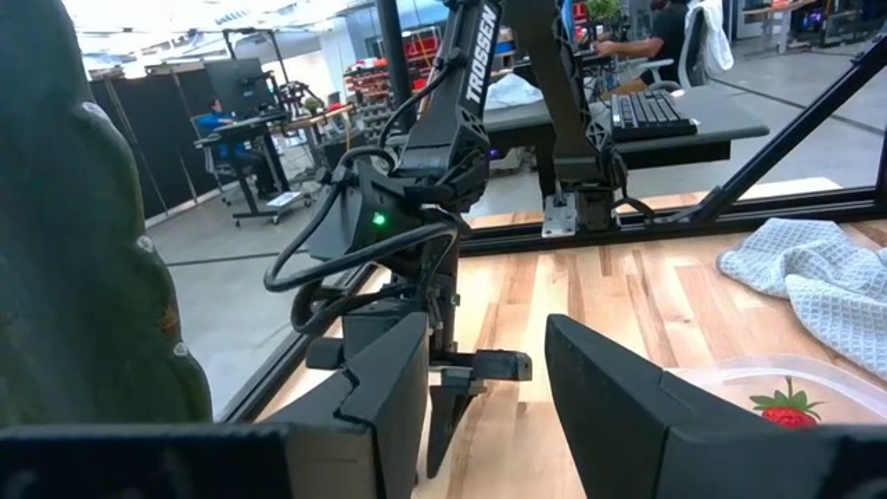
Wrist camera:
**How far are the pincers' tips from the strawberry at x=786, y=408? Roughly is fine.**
43 cm

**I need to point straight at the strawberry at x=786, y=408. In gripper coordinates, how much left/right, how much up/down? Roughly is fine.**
right 30 cm, down 21 cm

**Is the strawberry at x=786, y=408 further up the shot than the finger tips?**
no

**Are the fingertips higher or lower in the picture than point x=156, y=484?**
higher

